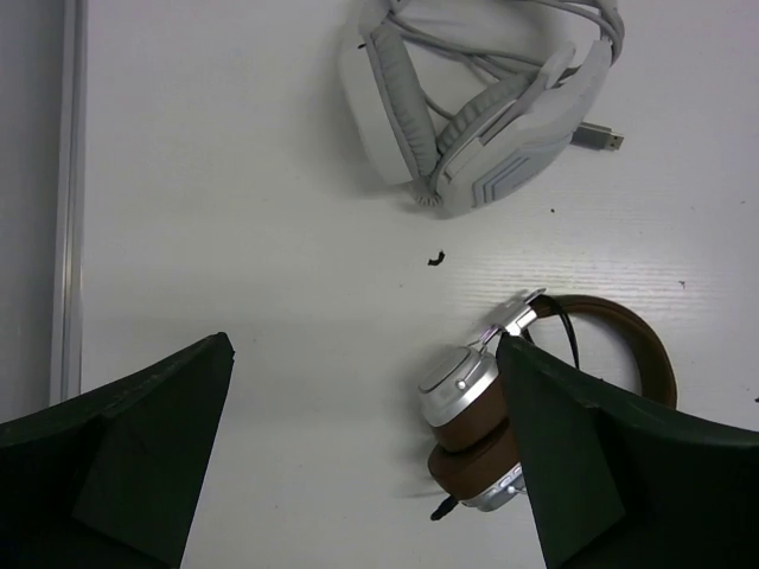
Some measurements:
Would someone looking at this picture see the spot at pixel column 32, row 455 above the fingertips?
No.

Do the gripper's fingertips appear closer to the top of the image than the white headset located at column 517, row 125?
No.

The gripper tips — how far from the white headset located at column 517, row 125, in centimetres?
Approximately 21.3 cm.

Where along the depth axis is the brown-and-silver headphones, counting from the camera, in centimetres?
Approximately 31.4 cm.

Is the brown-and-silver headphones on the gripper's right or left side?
Right.

